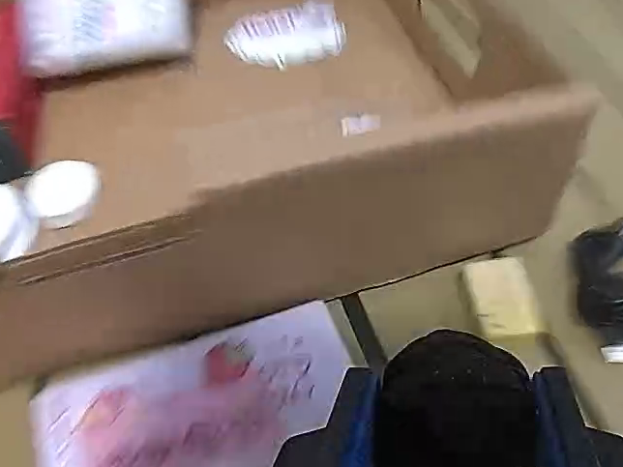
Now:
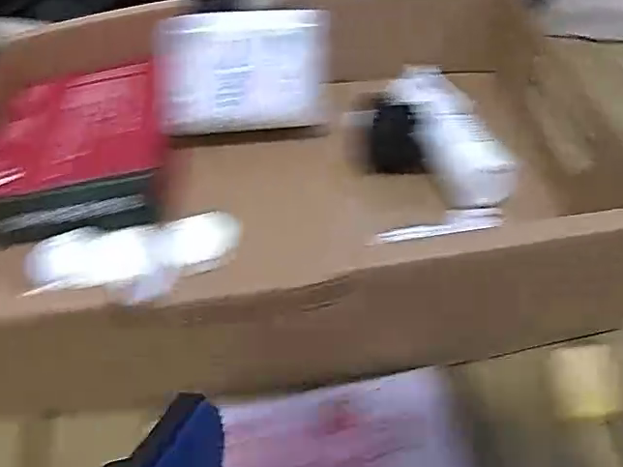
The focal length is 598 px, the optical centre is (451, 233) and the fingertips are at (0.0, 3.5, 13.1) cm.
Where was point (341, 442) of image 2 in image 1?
[232, 395]
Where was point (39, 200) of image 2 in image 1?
out of view
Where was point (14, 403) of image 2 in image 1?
out of view
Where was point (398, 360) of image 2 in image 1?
[289, 294]
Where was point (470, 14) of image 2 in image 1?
out of view
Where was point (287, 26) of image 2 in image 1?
out of view
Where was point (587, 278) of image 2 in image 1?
[489, 181]
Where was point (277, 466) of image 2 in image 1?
[165, 431]
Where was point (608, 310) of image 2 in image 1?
[519, 215]
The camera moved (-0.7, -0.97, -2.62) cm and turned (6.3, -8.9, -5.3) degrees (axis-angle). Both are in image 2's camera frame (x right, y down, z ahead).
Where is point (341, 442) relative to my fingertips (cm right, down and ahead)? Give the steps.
Match in image 1: (232, 395)
Lens distortion: too large to triangulate
Depth ~ 19.0 cm
Right of the camera ~ -3.7 cm
Down from the camera ~ 7.0 cm
From the fingertips = (right, down, depth) - fingertips = (-3.7, 7.0, 19.0) - (0.0, 3.5, 13.1) = (-3.7, 3.5, 5.9) cm
Between the fingers? no
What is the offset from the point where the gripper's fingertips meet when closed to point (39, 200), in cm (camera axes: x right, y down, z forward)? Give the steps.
Match in image 1: out of view, so can't triangulate
Depth ~ 22.7 cm
Right of the camera ~ -19.0 cm
Down from the camera ~ -1.5 cm
From the fingertips = (right, down, depth) - fingertips = (-19.0, -1.5, 22.7) - (0.0, 3.5, 13.1) = (-19.0, -5.0, 9.6) cm
Between the fingers? no
